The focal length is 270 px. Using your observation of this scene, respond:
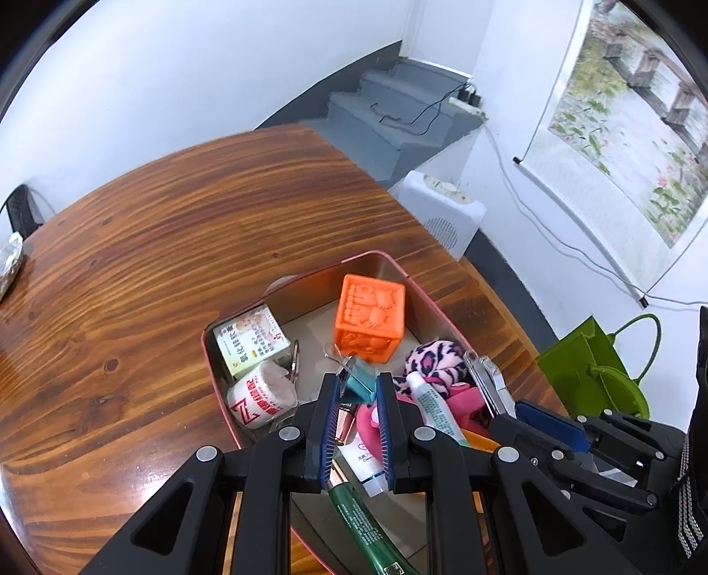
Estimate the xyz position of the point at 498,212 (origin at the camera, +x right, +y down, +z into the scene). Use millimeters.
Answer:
(652, -462, 1098)

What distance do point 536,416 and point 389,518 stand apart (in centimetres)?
13.8

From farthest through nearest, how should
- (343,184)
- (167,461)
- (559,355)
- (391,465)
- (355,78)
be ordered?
(355,78), (559,355), (343,184), (167,461), (391,465)

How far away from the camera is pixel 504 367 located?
0.265 m

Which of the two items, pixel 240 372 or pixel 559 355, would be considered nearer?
pixel 240 372

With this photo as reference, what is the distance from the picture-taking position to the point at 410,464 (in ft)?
0.232

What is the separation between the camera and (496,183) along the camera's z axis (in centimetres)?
103.8

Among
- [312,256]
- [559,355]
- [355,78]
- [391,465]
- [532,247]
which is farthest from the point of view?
[355,78]

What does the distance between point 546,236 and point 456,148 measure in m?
0.582

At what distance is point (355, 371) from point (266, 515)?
0.280 feet

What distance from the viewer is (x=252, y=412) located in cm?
16.5

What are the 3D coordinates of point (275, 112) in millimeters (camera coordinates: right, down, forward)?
(-529, -1270, 1346)

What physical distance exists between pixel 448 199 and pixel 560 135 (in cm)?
65.3

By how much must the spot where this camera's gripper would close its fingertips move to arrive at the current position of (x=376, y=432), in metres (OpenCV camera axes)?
(0.012, 0.047, 0.041)

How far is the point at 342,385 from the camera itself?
12.8 cm

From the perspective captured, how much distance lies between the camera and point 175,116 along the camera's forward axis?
1.029m

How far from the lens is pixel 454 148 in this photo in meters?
1.063

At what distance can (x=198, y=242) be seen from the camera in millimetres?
304

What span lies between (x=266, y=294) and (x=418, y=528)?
229mm

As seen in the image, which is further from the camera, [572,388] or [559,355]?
[559,355]

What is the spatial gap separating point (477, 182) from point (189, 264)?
1298 millimetres

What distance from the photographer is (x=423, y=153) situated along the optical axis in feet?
3.452

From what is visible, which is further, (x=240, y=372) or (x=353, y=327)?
(x=353, y=327)

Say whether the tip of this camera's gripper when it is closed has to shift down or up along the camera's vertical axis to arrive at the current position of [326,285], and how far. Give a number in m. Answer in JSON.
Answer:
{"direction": "up", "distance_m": 0.058}

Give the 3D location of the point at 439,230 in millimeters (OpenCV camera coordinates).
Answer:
(218, -217, 690)

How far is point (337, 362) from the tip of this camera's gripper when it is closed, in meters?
0.115

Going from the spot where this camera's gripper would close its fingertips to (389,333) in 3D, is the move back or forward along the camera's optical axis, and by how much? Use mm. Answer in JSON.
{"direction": "forward", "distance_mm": 77}
